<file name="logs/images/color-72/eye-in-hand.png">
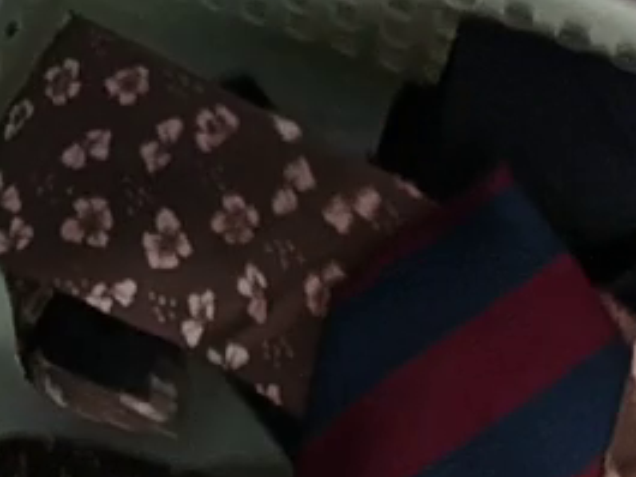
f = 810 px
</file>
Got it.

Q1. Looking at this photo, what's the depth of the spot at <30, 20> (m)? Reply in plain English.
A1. Close to 0.249 m.

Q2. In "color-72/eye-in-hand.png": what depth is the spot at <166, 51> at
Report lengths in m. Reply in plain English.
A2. I'd say 0.260 m.

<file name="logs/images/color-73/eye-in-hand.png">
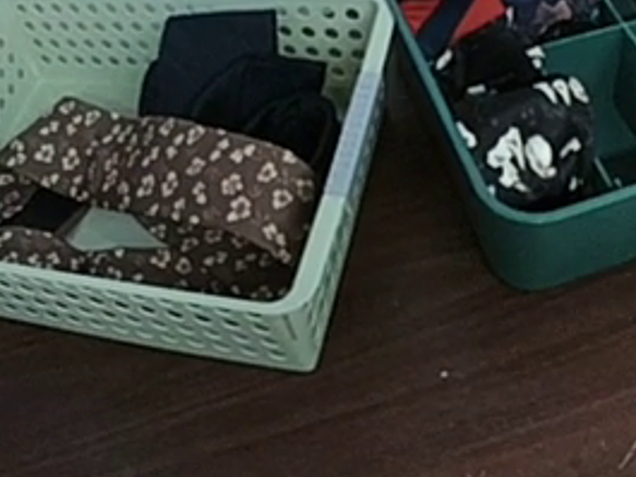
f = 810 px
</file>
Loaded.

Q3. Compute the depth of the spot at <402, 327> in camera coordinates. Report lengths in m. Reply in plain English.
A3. 0.418 m or so.

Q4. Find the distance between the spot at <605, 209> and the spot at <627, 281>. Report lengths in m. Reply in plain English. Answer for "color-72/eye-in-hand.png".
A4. About 0.017 m, straight-line.

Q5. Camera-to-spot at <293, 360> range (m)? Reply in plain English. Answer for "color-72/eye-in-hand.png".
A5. It's 0.178 m away.

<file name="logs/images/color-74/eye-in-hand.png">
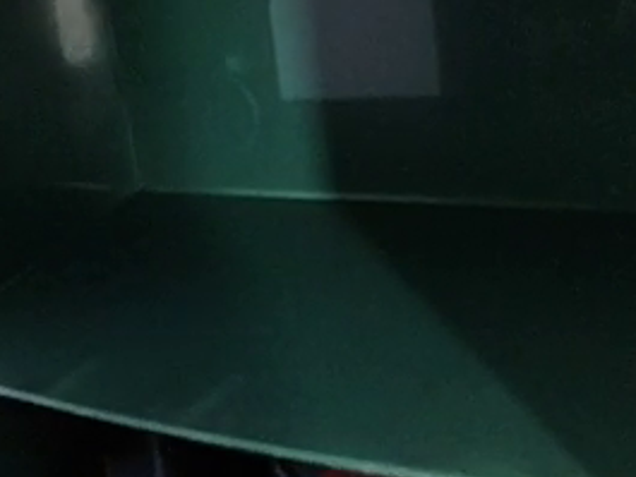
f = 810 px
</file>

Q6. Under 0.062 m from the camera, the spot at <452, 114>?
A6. Nope

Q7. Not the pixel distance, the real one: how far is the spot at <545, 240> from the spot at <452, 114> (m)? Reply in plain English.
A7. I'd say 0.025 m.

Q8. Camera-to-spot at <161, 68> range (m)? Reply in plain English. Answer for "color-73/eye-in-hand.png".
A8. The camera is 0.457 m from the spot at <161, 68>.

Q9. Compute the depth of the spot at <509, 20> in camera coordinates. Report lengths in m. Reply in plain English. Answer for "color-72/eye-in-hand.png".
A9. Estimated at 0.187 m.

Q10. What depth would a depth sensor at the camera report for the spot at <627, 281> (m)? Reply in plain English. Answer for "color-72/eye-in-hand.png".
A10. Around 0.172 m.

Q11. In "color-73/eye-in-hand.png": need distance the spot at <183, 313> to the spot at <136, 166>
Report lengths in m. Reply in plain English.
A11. That's roughly 0.105 m.

